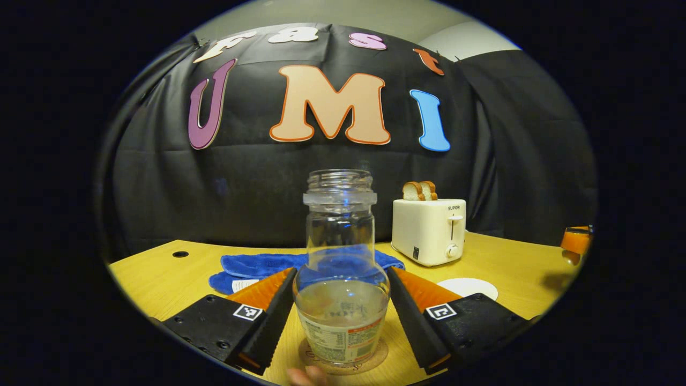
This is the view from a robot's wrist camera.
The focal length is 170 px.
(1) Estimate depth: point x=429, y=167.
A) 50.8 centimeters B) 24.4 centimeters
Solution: A)
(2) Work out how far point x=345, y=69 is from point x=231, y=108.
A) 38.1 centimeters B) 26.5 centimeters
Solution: A)
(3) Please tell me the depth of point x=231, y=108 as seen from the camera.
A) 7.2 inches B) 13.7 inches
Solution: B)
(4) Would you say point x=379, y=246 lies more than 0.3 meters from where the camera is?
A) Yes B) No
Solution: A)
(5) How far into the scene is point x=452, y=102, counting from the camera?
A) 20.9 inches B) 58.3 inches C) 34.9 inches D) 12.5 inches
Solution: A)
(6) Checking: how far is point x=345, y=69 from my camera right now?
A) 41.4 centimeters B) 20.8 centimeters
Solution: A)
